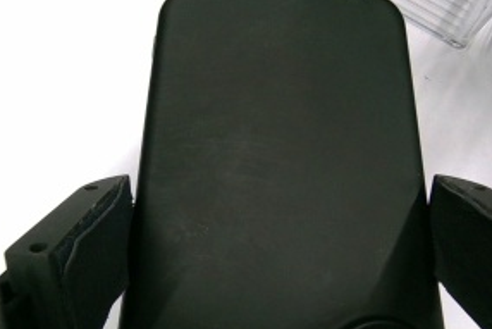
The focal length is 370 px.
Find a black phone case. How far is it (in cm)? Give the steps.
Pixel: (282, 278)
Endpoints: (136, 196), (424, 196)
Size in pixels = 424 − 136 = 288 px
Physical size ≈ 6.9 cm
Distance from the camera = focal length × physical size ÷ size in pixels = 370 × 6.9 ÷ 288 = 8.9 cm
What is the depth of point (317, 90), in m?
0.10
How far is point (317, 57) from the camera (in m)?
0.10
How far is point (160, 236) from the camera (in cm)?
8.6
